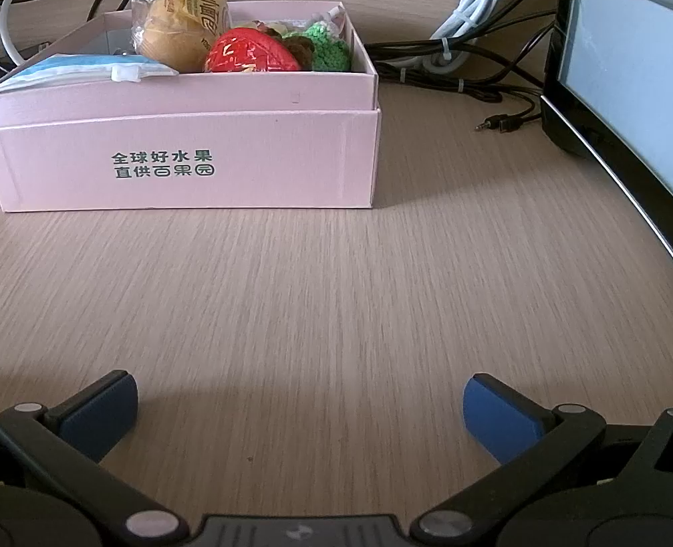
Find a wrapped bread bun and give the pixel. (x=175, y=25)
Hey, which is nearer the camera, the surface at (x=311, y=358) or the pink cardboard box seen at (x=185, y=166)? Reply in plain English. For the surface at (x=311, y=358) versus the pink cardboard box seen at (x=185, y=166), closer to the camera is the surface at (x=311, y=358).
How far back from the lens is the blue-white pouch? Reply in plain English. The blue-white pouch lies at roughly 190 mm from the camera.
